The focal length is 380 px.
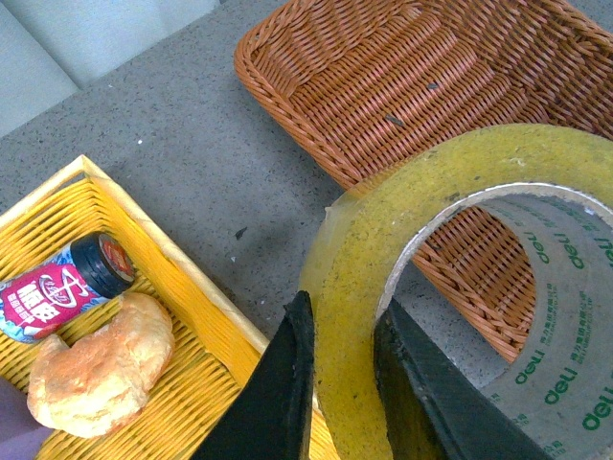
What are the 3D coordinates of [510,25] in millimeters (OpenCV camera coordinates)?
(178, -184, 330)

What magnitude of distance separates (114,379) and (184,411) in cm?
6.2

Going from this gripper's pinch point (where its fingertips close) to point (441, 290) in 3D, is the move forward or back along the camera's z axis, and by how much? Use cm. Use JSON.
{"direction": "forward", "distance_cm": 13.3}

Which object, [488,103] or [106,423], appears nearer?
[106,423]

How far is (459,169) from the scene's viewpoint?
0.297 ft

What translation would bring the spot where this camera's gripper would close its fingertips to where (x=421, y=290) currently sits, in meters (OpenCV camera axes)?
(0.080, 0.024, 0.197)

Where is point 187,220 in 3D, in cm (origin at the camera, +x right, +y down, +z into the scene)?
(-9.8, -1.3, 31.6)

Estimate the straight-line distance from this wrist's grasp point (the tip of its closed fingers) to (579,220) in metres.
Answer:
0.070

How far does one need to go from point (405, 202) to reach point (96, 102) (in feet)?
1.182

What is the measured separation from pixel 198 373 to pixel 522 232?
0.231 m

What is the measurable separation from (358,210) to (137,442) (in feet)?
0.861

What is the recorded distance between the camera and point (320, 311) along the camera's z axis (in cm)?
8.8

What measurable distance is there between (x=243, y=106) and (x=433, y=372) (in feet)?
1.065

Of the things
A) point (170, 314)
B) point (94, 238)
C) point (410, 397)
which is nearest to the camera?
point (410, 397)

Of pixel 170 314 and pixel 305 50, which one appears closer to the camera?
pixel 170 314

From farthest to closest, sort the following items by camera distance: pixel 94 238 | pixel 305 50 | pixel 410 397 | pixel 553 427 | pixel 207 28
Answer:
pixel 207 28
pixel 305 50
pixel 94 238
pixel 553 427
pixel 410 397

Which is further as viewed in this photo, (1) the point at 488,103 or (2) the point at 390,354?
(1) the point at 488,103

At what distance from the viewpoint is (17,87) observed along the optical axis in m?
0.318

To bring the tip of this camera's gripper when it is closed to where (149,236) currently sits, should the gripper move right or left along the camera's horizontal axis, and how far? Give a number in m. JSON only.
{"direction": "left", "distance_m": 0.111}

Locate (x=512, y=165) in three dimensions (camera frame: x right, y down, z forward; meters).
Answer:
(0.050, -0.017, 0.092)

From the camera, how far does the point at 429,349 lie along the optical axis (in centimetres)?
7.7

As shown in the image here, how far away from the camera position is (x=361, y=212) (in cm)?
8.8

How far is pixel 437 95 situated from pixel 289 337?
0.322 meters

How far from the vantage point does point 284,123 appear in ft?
0.882

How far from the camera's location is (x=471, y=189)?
0.091 metres

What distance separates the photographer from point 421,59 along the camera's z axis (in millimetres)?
350

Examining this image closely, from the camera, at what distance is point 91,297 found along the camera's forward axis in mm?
254
